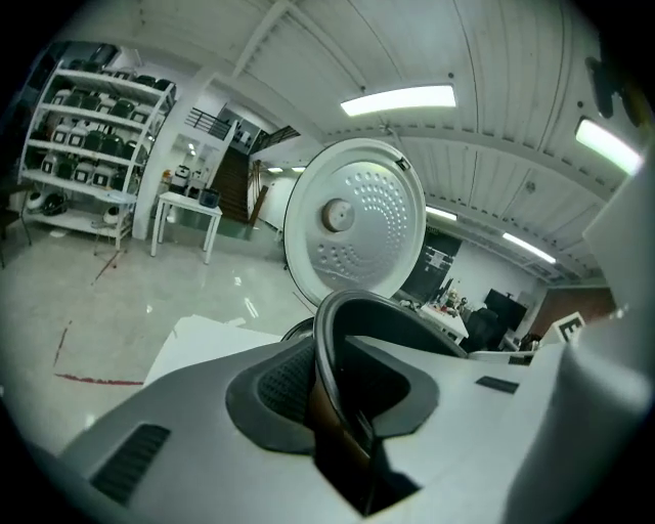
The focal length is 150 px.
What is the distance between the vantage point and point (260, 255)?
9.906 ft

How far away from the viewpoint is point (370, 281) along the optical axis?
0.263m

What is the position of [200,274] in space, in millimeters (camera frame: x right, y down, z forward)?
(-1579, 162, 1580)

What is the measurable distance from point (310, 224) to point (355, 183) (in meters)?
0.084

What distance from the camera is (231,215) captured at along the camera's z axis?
4148 millimetres

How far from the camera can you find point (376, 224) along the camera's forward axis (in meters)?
0.231

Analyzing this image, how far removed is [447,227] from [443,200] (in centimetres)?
111.1

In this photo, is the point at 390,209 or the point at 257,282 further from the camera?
the point at 257,282

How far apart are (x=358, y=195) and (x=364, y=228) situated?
4.9 centimetres

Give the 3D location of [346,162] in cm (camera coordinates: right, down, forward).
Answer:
(2.2, -12.2, 16.9)

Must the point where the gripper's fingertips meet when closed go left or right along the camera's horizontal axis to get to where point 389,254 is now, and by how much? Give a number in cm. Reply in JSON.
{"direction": "right", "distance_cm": 10.2}

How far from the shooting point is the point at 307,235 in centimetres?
18.1

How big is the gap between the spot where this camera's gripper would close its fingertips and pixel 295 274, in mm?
89

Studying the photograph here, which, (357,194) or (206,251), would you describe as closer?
(357,194)

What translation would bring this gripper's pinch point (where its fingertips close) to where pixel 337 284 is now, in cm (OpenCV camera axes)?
(0.5, -2.0, 11.7)

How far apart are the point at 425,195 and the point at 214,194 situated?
4066 mm

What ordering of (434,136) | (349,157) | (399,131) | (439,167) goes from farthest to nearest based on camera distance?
(439,167), (399,131), (434,136), (349,157)

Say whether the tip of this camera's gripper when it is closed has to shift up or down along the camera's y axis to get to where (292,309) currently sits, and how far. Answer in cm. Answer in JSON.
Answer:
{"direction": "down", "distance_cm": 54.3}

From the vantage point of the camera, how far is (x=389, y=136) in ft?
5.572

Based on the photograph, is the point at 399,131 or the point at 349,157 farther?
the point at 399,131

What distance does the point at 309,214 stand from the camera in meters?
0.172

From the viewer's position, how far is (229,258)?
7.637ft

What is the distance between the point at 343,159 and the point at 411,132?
7.727 ft

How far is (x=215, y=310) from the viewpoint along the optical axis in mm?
1243

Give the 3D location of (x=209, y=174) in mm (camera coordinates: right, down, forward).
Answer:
(-3113, -2286, 3131)

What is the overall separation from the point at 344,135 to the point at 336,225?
120.05 inches

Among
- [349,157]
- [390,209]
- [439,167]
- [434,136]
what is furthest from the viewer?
[439,167]
